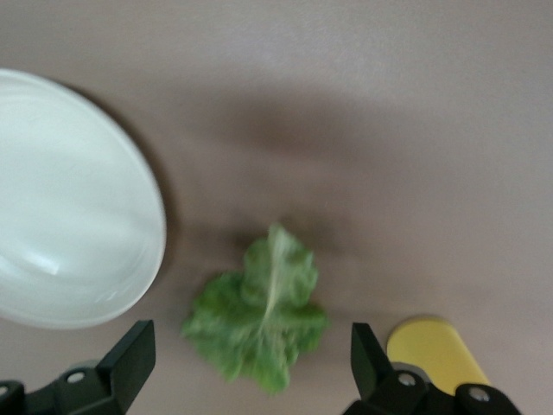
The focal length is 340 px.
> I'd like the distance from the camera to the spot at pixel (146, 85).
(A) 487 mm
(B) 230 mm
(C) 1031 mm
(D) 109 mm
B
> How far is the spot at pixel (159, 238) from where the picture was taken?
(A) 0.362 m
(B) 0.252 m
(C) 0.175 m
B
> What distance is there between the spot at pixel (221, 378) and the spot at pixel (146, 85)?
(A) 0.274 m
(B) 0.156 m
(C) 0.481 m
A
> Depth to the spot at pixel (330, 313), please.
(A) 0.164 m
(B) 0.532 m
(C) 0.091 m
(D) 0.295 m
D
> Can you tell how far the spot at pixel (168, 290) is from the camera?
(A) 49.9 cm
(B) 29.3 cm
B
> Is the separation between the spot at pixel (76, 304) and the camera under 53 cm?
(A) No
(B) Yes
B
